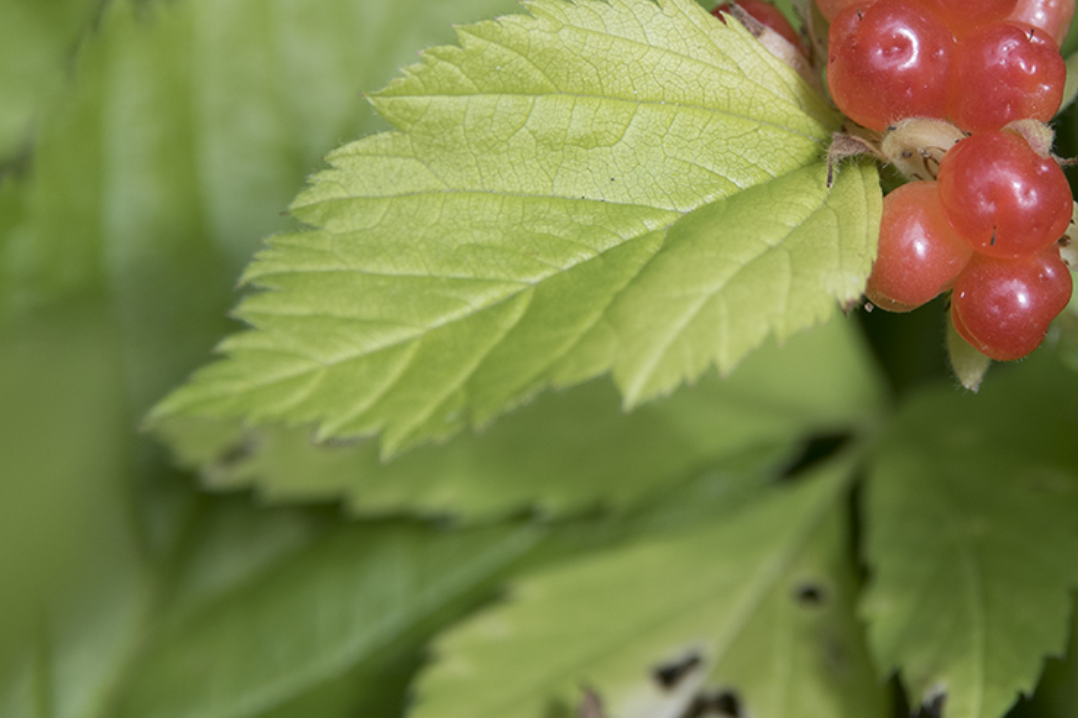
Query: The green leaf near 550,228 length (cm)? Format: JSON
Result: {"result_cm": 3.9}
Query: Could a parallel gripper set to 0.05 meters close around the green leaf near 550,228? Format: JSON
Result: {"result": true}
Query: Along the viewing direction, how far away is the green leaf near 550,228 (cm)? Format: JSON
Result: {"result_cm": 10.8}
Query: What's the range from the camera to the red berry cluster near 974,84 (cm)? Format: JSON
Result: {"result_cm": 10.8}
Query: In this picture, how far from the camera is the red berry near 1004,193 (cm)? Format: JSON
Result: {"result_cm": 10.3}
